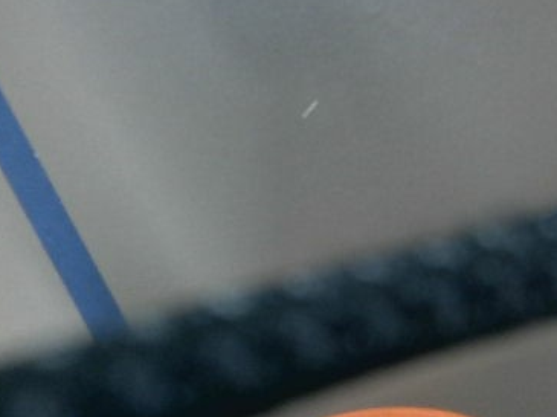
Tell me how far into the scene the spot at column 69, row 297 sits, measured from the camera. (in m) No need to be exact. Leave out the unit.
0.19
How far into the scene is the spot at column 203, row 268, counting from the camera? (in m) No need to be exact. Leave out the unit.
0.19
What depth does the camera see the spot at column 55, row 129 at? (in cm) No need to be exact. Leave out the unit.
19
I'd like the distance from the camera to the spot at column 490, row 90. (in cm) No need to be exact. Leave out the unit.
17
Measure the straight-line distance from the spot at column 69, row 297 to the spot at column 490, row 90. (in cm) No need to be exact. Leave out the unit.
12
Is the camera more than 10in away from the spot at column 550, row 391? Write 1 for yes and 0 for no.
0
